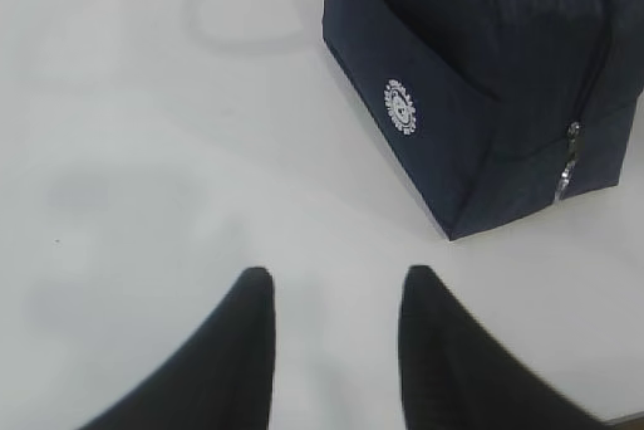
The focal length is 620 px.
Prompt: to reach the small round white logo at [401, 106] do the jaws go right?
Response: yes

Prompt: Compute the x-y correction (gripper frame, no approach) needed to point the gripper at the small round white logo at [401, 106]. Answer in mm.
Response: right: 43 mm; down: 37 mm

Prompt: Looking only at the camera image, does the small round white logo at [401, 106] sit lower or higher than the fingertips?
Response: higher

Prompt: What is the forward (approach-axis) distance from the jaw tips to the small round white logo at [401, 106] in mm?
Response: 265 mm

